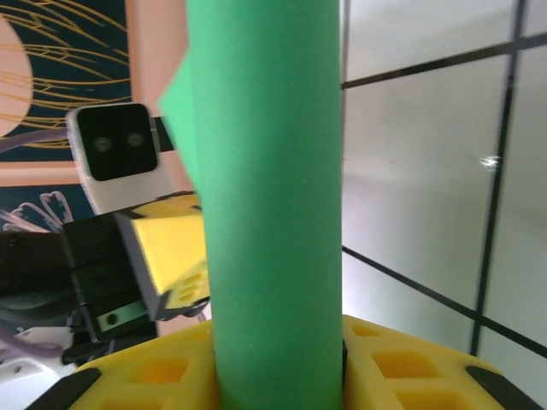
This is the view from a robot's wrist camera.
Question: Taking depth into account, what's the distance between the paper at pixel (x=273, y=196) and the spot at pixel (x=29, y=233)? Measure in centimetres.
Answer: approx. 25.8 centimeters

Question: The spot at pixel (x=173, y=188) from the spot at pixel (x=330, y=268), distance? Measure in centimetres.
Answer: approx. 17.8 centimeters

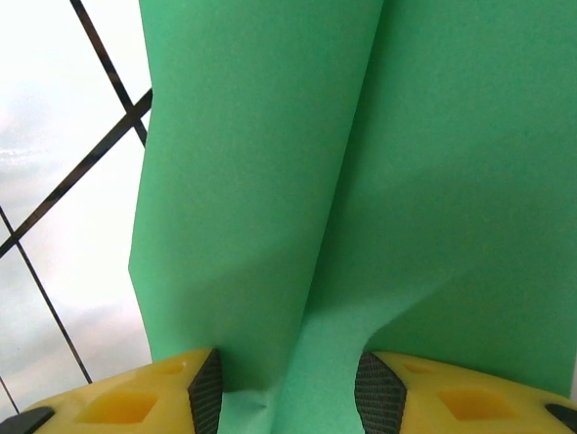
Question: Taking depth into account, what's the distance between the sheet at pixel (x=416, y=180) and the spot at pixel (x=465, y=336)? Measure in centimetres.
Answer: approx. 3.2 centimeters

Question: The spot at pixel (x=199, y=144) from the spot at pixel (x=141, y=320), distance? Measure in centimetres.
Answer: approx. 7.1 centimeters

